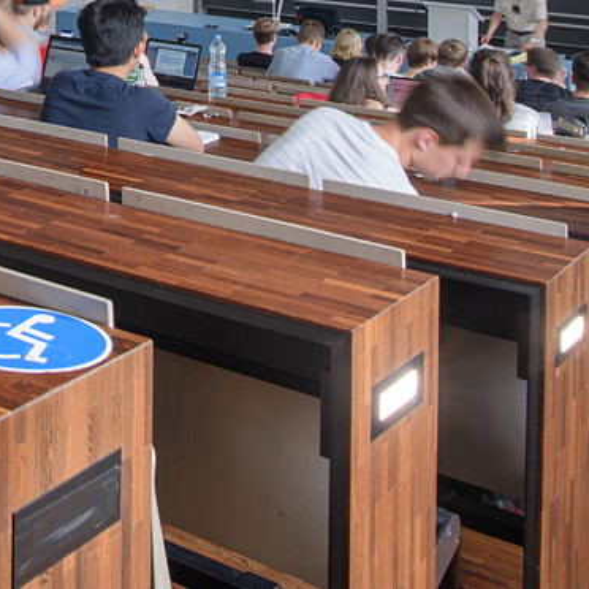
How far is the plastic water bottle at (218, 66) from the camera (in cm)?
475.8
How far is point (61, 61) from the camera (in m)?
4.680
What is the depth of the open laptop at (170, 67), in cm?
499.6
